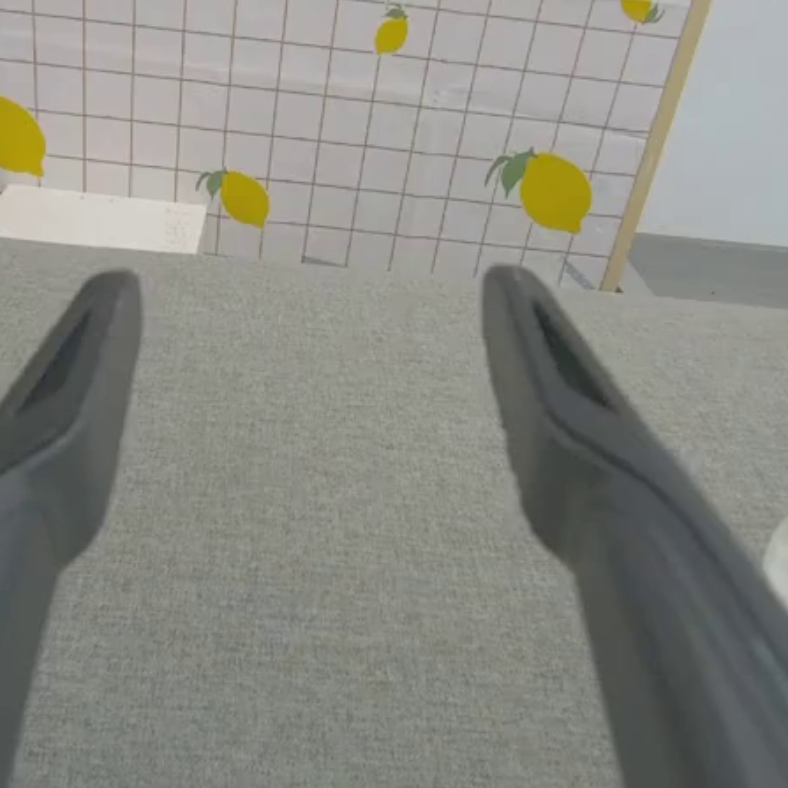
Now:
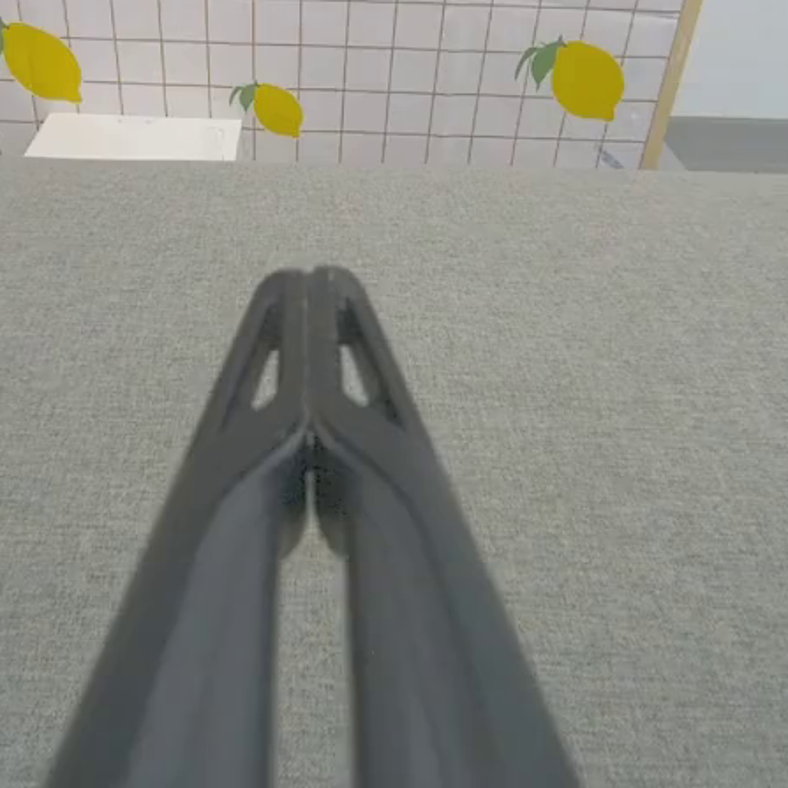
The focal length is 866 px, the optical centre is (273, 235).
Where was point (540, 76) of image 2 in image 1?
[509, 185]
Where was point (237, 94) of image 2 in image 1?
[204, 179]
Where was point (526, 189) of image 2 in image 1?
hidden
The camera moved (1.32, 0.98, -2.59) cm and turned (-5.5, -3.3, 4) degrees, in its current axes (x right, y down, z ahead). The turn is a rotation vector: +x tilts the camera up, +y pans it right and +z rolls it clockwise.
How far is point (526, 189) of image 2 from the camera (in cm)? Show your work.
In image 1: hidden, so can't triangulate
Estimated depth ≈ 42.9 cm
